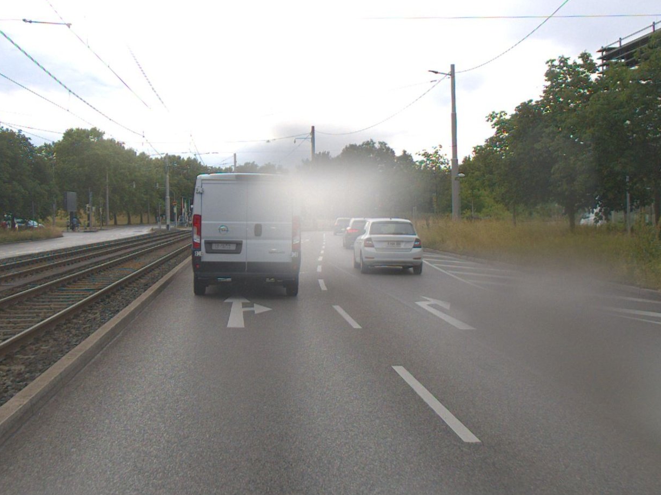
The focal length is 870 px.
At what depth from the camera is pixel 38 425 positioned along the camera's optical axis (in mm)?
6261

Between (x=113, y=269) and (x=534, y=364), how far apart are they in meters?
18.2

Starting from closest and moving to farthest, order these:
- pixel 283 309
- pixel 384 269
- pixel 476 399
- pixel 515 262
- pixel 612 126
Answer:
pixel 476 399, pixel 283 309, pixel 384 269, pixel 612 126, pixel 515 262

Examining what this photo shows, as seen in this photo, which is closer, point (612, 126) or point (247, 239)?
point (247, 239)

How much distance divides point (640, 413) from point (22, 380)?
17.0 feet

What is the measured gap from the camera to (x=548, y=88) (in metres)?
35.5

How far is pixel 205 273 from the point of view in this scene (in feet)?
50.0

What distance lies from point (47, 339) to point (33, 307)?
15.2ft

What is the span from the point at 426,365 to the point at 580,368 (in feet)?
5.23

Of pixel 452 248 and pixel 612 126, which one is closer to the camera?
pixel 612 126

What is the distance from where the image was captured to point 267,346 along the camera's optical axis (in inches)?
400

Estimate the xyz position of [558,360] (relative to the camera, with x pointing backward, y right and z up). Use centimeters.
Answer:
(-969, 245, -117)

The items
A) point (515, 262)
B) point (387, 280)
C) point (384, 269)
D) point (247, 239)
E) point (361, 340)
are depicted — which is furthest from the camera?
point (515, 262)

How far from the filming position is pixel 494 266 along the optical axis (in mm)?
27527

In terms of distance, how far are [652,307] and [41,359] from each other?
426 inches

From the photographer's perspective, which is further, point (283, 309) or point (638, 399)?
point (283, 309)

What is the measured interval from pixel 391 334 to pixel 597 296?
24.2ft

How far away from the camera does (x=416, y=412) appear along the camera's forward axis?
22.8ft

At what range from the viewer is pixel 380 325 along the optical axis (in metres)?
12.4

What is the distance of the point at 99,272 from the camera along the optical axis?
24.1m

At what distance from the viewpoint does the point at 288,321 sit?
1259cm

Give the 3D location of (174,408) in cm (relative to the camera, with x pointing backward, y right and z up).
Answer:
(-687, -123, -121)

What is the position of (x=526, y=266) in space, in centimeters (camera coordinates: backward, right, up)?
(-2580, 564, -52)
